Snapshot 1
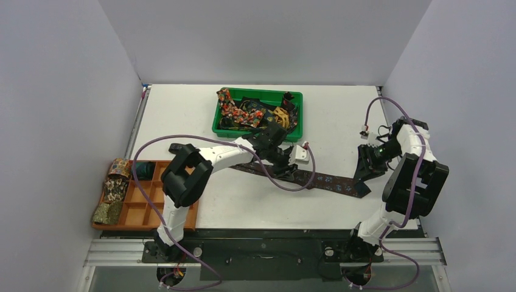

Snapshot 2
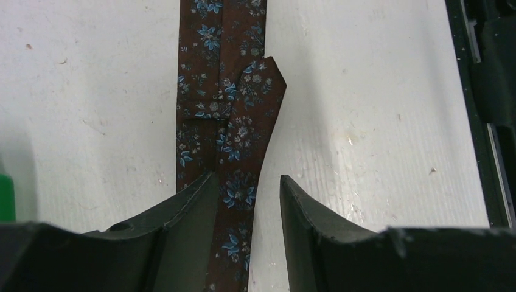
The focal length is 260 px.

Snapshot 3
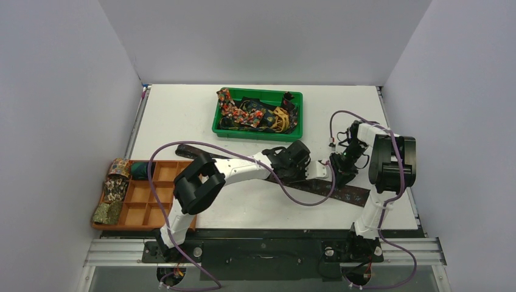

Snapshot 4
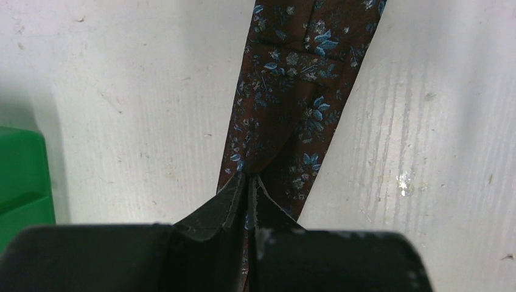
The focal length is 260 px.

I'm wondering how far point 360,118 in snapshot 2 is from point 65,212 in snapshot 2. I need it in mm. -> Around 243 millimetres.
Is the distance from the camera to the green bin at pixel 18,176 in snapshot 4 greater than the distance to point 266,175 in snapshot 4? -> Yes.
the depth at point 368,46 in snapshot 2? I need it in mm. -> Around 212 millimetres.
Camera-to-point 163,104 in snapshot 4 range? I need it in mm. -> Around 178 millimetres.
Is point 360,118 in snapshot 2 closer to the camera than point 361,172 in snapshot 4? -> No.
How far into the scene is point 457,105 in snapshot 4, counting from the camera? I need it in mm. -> Around 139 millimetres.
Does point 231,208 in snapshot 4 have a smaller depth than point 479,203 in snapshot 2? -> Yes.
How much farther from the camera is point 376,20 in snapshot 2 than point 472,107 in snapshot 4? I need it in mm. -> 75 millimetres.
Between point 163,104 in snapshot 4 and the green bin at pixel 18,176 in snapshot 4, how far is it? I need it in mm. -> Around 123 millimetres.
